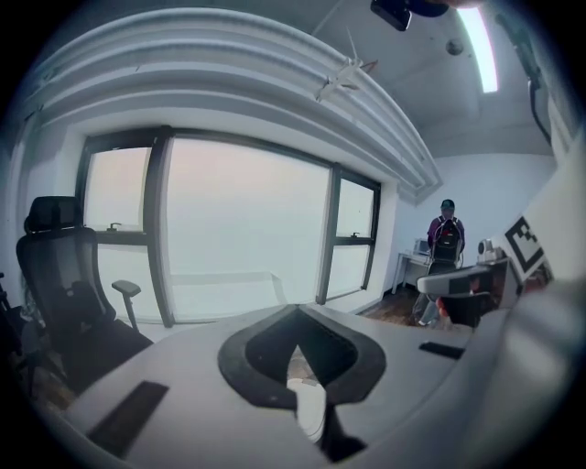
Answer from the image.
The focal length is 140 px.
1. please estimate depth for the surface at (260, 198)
1.21 metres.
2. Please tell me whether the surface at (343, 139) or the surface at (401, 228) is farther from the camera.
The surface at (401, 228).
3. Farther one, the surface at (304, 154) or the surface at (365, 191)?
The surface at (365, 191).
